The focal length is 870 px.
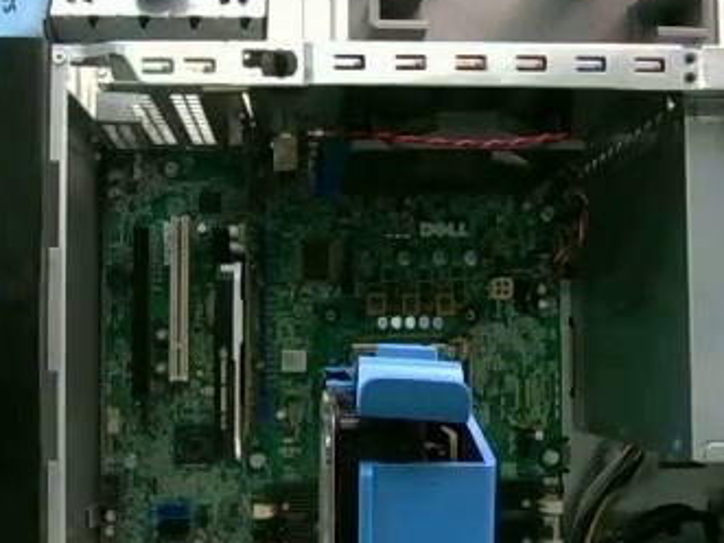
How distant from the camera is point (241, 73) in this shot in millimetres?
314

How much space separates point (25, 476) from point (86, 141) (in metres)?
0.169

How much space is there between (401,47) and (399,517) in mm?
231

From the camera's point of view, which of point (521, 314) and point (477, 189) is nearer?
point (477, 189)

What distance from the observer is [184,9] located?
0.354 m

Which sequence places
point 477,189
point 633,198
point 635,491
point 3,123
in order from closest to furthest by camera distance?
point 3,123 → point 633,198 → point 477,189 → point 635,491

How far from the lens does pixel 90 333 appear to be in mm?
433

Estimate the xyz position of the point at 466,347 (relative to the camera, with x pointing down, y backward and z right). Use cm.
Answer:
(4.1, -46.1, 5.6)

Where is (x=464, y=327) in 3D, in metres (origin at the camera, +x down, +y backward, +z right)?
(0.030, -0.466, 0.055)

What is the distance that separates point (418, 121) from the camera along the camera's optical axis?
334 millimetres

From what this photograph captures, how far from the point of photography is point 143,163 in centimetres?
46.4

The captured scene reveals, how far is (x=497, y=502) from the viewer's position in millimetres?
453

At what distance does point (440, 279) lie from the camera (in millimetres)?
468

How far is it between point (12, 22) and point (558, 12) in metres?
0.295

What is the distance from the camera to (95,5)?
1.160 ft

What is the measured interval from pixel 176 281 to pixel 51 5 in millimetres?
149

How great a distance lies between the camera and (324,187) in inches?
18.12

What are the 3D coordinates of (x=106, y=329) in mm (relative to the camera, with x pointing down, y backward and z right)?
(31, -454, -136)

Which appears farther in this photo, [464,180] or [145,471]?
[145,471]

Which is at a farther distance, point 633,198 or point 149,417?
point 149,417

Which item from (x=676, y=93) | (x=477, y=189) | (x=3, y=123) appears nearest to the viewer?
(x=3, y=123)

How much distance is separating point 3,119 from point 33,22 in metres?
0.164

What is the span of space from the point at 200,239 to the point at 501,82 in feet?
0.662
